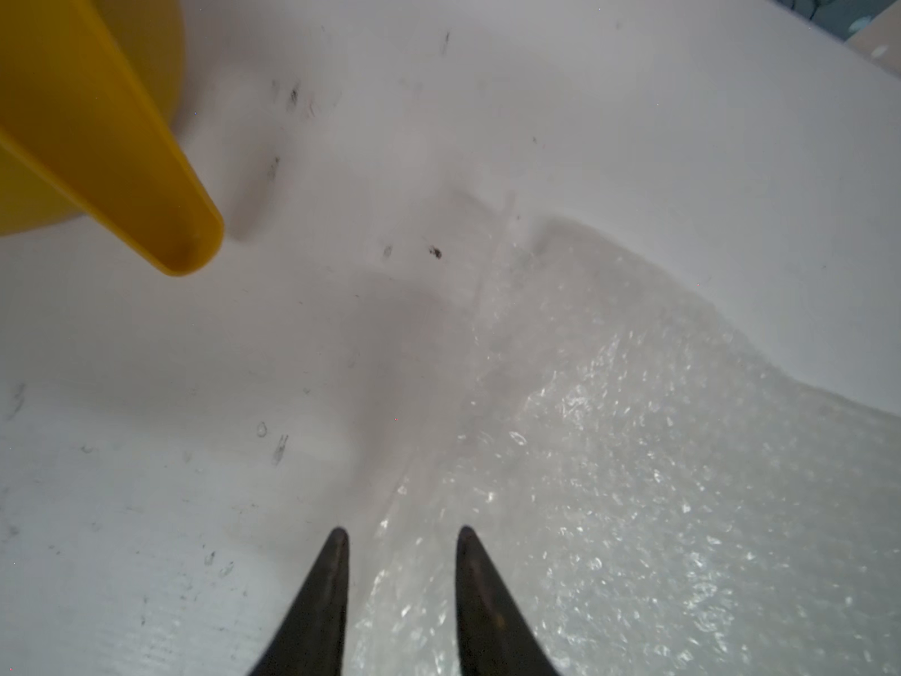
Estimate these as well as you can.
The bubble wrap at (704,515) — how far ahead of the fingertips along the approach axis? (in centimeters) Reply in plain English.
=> Only counting the approach direction, the bubble wrap at (704,515) is forward of the fingertip plane by 6.6 centimeters.
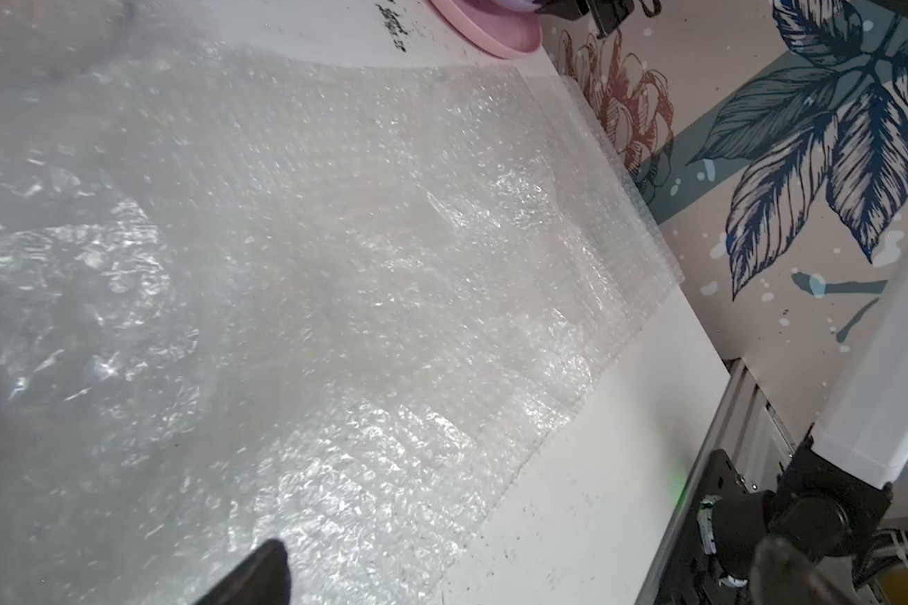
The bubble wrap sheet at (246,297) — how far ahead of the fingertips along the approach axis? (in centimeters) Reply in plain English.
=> Only counting the approach direction, the bubble wrap sheet at (246,297) is forward of the fingertip plane by 15.0 centimeters.
